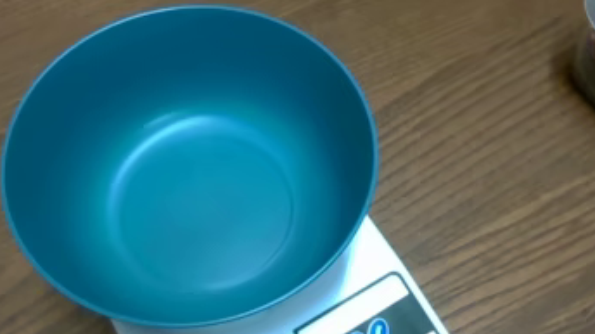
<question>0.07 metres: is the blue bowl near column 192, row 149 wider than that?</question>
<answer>yep</answer>
